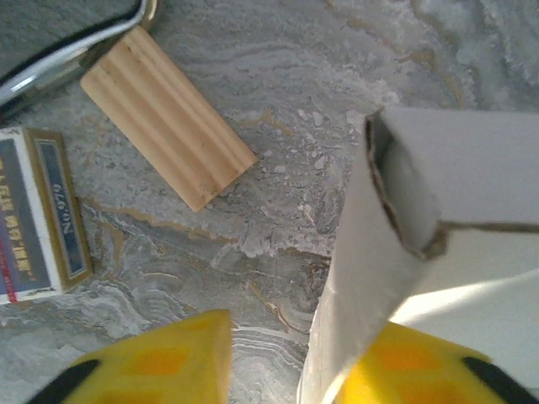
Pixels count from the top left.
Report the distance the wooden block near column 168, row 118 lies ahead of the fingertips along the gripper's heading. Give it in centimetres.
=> 4.5 centimetres
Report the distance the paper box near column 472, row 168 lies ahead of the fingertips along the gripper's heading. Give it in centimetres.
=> 3.0 centimetres
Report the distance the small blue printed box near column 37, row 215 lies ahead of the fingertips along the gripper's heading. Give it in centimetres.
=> 3.0 centimetres
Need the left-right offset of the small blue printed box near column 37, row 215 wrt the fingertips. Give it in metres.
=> 0.083 metres left
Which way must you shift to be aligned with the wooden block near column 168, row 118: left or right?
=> Left
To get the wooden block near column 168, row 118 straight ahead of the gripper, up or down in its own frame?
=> Up
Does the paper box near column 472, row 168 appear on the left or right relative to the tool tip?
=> Right
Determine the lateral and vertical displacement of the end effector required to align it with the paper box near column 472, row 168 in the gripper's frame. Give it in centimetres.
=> 6.2 centimetres right and 3.7 centimetres up
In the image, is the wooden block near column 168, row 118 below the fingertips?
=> No
